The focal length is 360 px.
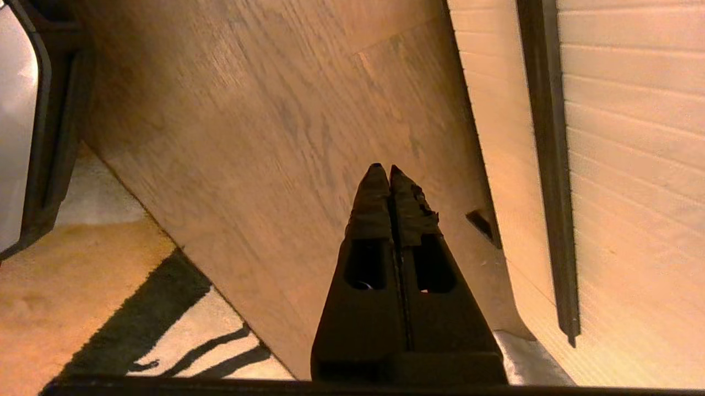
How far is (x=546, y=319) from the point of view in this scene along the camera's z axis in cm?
49.0

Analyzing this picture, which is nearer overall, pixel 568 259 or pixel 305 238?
pixel 568 259

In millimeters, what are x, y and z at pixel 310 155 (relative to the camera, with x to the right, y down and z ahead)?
(-63, -64, 509)

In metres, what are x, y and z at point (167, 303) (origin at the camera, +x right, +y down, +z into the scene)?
(-0.292, 0.161, 0.549)

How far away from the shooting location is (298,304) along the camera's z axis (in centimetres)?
62.0

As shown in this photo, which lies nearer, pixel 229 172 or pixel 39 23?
pixel 39 23

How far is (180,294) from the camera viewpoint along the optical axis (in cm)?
54.8

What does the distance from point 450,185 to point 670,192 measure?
0.382m

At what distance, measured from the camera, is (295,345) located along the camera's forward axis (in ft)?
2.162

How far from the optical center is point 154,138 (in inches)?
17.55

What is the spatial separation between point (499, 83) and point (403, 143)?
0.216m

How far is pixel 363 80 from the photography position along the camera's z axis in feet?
1.579

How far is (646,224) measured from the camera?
0.787 feet

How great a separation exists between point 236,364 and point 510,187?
55.4 centimetres

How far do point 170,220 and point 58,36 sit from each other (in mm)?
319

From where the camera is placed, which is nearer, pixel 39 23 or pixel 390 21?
pixel 39 23

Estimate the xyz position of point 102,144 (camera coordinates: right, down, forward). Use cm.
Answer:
(-31.1, -6.8, 43.3)

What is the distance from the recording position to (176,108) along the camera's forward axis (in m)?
0.439

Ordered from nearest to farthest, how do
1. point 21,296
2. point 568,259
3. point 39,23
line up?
point 39,23
point 568,259
point 21,296

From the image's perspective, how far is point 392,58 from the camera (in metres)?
0.478

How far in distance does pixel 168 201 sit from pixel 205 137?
10.4 cm

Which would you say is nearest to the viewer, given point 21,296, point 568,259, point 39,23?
point 39,23

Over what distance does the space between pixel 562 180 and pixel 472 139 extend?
0.927 ft
